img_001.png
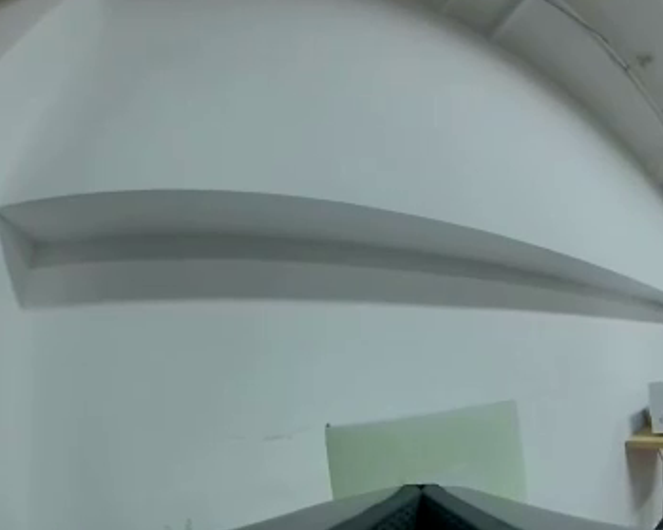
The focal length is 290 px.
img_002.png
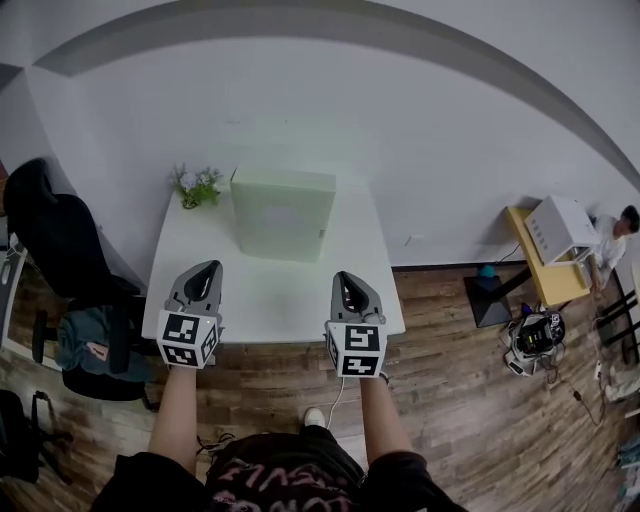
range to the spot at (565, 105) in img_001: 149.7 cm.
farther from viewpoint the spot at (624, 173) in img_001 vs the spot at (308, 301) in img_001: The spot at (624, 173) in img_001.
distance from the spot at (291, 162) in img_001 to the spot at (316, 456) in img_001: 59.7 cm.
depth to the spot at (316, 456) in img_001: 50.7 cm.
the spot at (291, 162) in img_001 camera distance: 60.6 cm.
